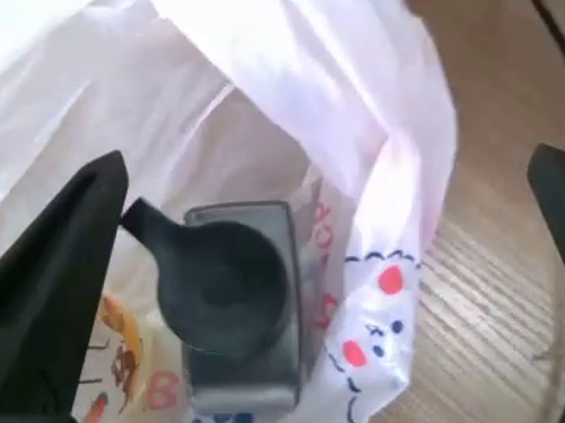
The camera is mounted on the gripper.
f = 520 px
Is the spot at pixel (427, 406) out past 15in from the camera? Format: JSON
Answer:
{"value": false}
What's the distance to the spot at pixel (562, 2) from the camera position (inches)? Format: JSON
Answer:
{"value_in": 11.8}
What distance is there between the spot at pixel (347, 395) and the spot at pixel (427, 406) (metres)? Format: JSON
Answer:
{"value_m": 0.076}
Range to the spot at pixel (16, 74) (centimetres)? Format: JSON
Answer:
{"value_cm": 25.1}
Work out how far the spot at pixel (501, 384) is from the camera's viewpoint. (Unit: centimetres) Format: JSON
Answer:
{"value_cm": 24.0}
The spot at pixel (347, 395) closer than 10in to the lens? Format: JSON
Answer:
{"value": true}
